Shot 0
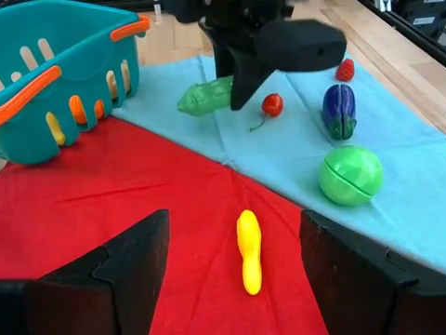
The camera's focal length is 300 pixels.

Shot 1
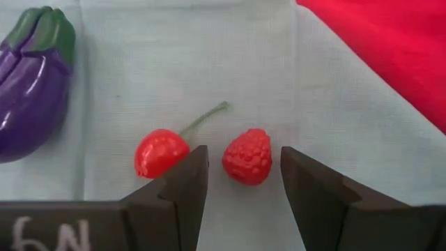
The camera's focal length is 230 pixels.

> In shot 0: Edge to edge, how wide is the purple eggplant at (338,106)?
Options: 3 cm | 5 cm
3 cm
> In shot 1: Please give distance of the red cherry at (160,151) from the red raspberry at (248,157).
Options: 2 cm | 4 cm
4 cm
